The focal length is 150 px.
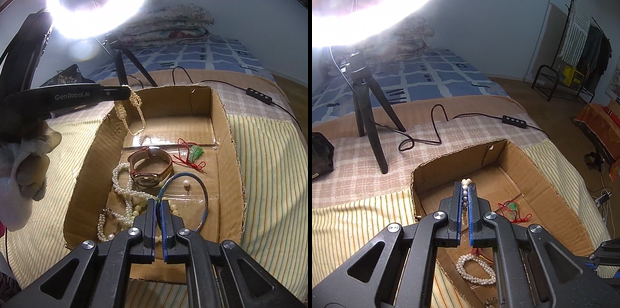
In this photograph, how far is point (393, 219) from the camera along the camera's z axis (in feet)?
0.582

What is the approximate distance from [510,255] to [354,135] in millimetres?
361

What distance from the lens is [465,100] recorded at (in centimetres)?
41.9

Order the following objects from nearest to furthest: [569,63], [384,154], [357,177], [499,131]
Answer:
[357,177] → [384,154] → [499,131] → [569,63]

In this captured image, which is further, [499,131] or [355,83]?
[499,131]

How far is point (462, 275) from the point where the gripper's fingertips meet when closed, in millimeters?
123

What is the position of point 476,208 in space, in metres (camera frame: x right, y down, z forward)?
(0.006, 0.034, 0.086)

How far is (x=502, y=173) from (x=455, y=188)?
0.160 metres

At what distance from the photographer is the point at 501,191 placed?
23.1 cm

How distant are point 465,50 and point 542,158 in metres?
1.459

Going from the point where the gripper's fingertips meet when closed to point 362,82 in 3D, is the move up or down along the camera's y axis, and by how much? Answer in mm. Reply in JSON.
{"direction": "up", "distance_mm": 134}

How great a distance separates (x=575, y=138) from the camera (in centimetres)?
105.9

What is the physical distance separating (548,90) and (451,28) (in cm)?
150.7

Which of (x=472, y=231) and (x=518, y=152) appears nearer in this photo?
(x=472, y=231)

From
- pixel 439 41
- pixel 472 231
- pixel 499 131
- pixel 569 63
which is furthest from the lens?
pixel 569 63

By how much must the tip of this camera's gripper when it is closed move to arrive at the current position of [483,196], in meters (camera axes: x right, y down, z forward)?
(0.030, 0.035, 0.089)

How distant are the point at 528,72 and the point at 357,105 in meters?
2.123

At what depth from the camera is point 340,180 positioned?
0.630ft

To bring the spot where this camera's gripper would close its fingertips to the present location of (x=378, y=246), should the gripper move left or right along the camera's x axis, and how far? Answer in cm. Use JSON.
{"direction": "left", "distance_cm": 4.0}

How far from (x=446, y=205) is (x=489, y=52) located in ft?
5.704

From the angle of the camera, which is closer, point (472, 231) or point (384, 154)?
point (472, 231)

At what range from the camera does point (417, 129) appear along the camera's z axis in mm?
309

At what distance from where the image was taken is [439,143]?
29.2 cm

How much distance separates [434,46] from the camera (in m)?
1.109

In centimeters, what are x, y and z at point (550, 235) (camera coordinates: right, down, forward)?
(4.4, 4.2, 5.8)

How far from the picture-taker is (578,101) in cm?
191.1

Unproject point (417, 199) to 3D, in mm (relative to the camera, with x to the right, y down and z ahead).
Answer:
(-60, 58, 170)
